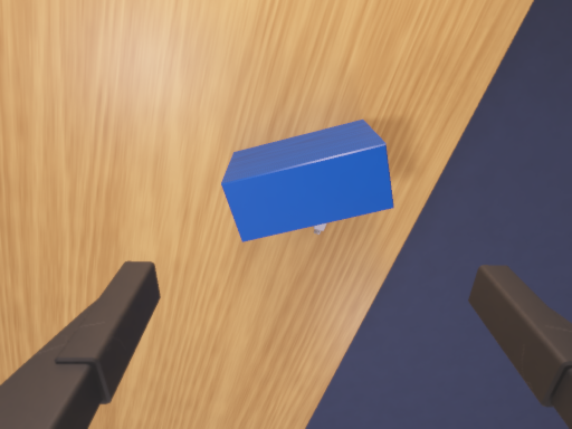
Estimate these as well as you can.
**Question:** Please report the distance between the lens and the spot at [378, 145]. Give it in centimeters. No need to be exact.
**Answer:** 28

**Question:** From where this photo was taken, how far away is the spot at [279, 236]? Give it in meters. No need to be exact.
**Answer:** 0.42

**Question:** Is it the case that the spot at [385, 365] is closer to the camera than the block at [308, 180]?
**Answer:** No

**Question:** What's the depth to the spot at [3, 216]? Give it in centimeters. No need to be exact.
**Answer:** 40

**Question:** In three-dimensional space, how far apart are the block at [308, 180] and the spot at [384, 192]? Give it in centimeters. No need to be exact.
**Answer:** 7

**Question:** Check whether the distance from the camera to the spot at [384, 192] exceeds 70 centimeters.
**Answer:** No

